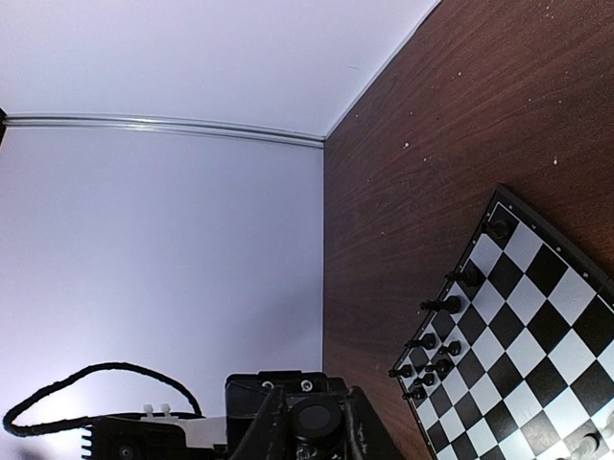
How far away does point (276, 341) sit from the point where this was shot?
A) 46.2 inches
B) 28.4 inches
B)
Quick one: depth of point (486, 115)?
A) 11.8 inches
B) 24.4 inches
A)
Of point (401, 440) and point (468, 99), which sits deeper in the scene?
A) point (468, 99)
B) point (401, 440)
B)
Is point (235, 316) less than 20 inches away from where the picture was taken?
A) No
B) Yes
A)
